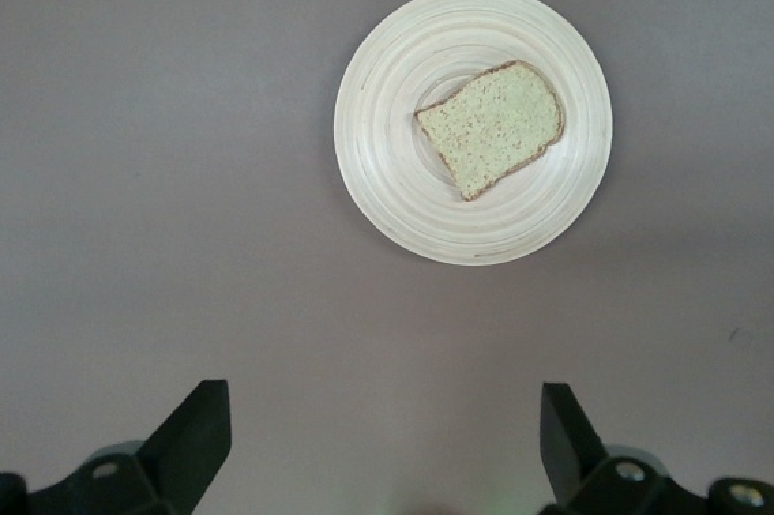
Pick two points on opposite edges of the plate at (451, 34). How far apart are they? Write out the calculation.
True size ~ 30.0 cm
Edge pixels: (334, 126), (611, 126)
Size in pixels = 611 - 334 = 277 px
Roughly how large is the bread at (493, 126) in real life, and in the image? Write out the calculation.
True size ~ 14.3 cm
Edge pixels: (440, 158), (554, 90)
Size in pixels = sqrt((554 - 440)**2 + (158 - 90)**2) = 133 px
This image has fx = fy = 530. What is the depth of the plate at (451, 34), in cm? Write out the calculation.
Depth = focal length * true size / size in pixels = 530 * 30.0 / 277 = 57.4 cm
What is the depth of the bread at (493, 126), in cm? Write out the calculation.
Depth = focal length * true size / size in pixels = 530 * 14.3 / 133 = 57.0 cm
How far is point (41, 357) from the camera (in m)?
0.699
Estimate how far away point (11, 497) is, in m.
0.096
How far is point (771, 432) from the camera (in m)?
0.656
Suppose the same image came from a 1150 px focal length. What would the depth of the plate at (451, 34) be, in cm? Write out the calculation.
Depth = focal length * true size / size in pixels = 1150 * 30.0 / 277 = 124.5 cm
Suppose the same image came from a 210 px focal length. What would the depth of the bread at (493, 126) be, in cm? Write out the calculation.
Depth = focal length * true size / size in pixels = 210 * 14.3 / 133 = 22.6 cm
